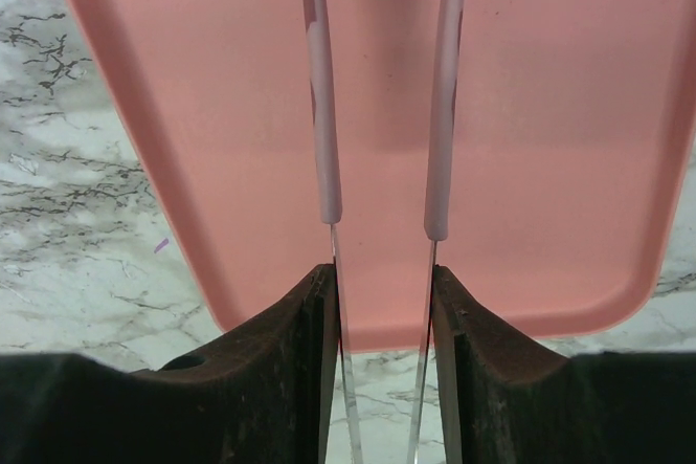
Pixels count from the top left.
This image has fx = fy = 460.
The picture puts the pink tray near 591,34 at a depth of 167 mm.
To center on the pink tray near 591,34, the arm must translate right.
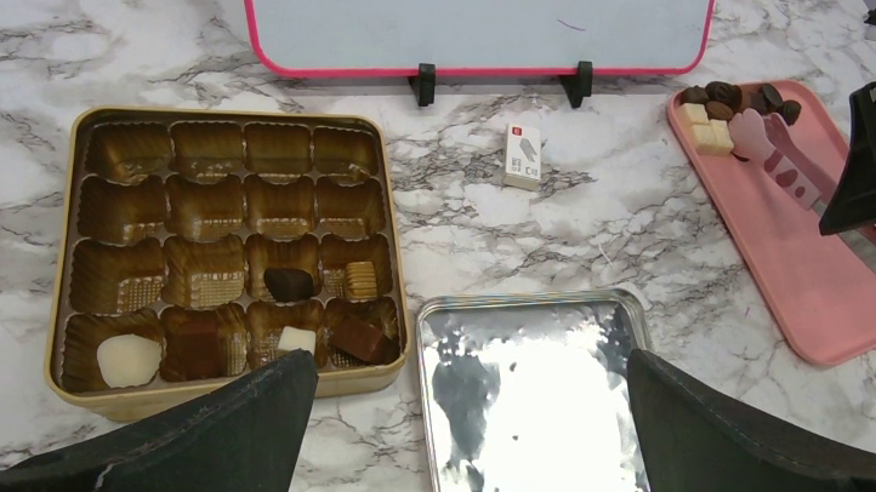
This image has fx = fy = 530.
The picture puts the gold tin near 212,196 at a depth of 333 mm.
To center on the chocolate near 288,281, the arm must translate left.
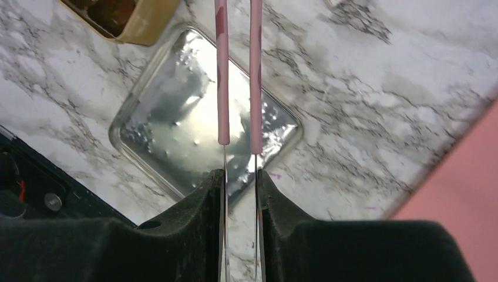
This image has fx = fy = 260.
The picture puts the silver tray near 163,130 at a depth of 317 mm.
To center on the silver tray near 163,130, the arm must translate left.
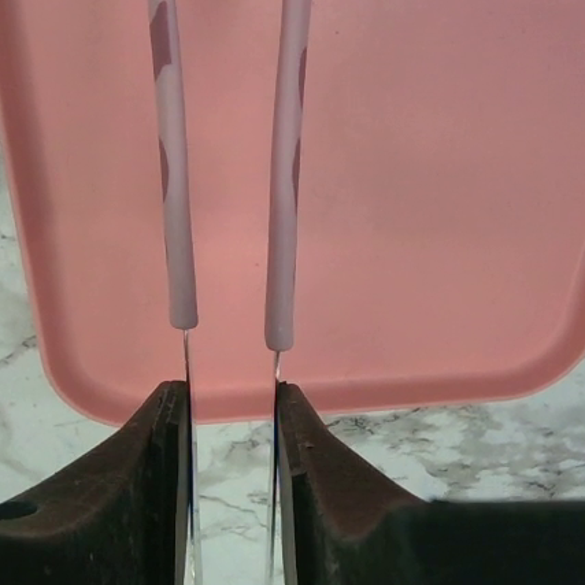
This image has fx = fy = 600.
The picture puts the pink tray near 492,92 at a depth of 201 mm.
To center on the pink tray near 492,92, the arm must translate right.
